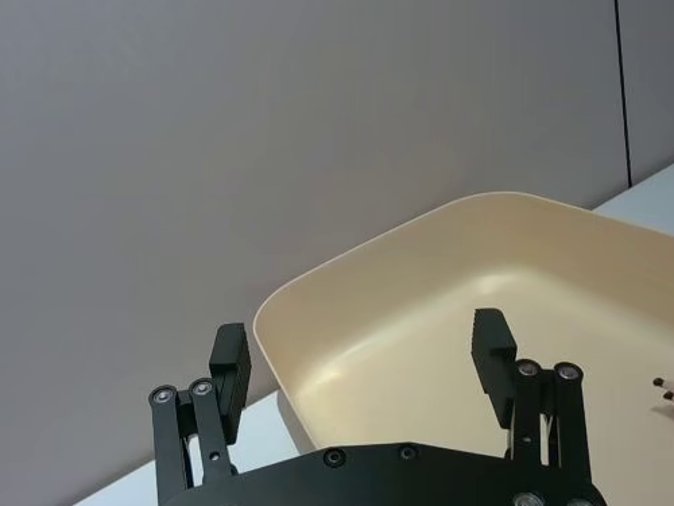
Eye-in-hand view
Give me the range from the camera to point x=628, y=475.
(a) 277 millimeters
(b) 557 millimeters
(a)
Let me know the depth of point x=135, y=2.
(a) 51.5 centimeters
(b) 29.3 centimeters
(b)
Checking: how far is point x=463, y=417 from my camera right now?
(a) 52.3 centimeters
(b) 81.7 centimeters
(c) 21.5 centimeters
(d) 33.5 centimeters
(d)
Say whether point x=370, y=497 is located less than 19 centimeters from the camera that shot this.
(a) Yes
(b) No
(a)
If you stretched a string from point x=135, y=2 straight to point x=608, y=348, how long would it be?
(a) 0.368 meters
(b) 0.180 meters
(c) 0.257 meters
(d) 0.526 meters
(a)
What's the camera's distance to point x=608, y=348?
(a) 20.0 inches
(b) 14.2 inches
(b)
